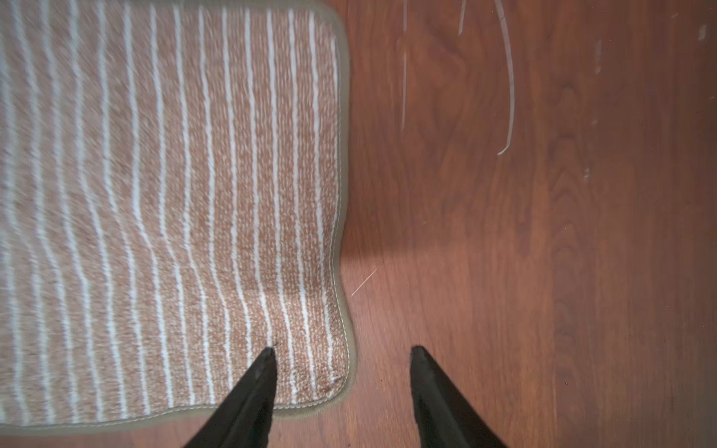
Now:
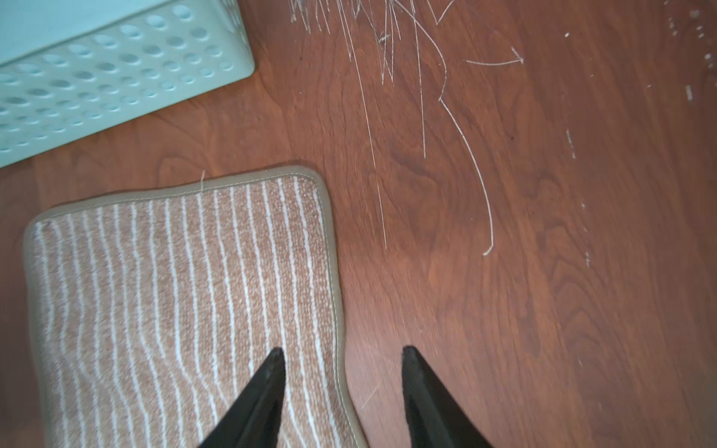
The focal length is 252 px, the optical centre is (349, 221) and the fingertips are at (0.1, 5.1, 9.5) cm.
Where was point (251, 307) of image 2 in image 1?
[238, 167]
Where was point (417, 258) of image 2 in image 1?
[433, 146]
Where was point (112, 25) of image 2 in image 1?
out of view
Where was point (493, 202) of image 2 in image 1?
[517, 100]
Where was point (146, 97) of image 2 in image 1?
out of view
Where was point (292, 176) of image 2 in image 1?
[308, 11]
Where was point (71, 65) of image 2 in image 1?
out of view
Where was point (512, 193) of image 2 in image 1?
[536, 95]
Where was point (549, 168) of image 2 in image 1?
[575, 77]
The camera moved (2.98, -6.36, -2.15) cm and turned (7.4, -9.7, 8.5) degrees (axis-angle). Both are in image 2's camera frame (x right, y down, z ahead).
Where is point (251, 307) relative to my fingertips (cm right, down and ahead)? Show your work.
Match in image 1: (238, 167)
Lens distortion: small, but non-square pixels can throw off triangulation
Depth ~ 19.3 cm
Right of the camera ~ -7.5 cm
Down from the camera ~ 6.1 cm
Offset = (right, down, depth) - fingertips = (-7.5, 6.1, 19.3) - (0.1, 5.1, 9.5) = (-7.6, 1.0, 9.8) cm
Would closing now pinch that exact spot? no
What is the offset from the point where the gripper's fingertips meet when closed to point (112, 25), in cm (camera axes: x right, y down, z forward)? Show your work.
Match in image 1: out of view, so can't triangulate
Depth ~ 13.4 cm
Right of the camera ~ -12.6 cm
Down from the camera ~ -9.8 cm
Offset = (right, down, depth) - fingertips = (-12.6, -9.8, 13.4) - (0.1, 5.1, 9.5) = (-12.7, -14.9, 3.9) cm
Would closing now pinch that exact spot? no
